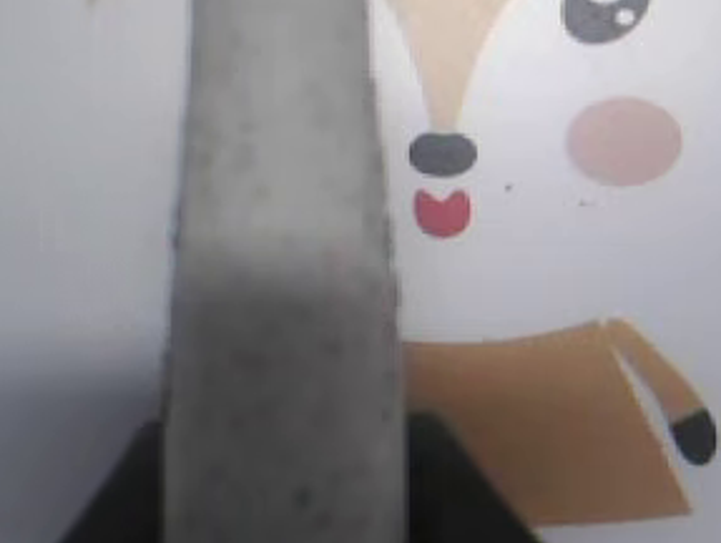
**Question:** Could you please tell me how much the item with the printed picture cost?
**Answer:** I'm sorry, but the price can't be told from this photo.

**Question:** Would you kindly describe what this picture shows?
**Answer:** The picture shows a blurry grey bar in the foreground, in front of a white surface printed with a cartoon animal that has a brown body, a dark nose, a red mouth and a pink cheek.

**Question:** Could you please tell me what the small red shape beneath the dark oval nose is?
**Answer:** It appears to be the cartoon animal's mouth.

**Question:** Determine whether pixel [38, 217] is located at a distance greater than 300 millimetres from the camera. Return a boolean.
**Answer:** False

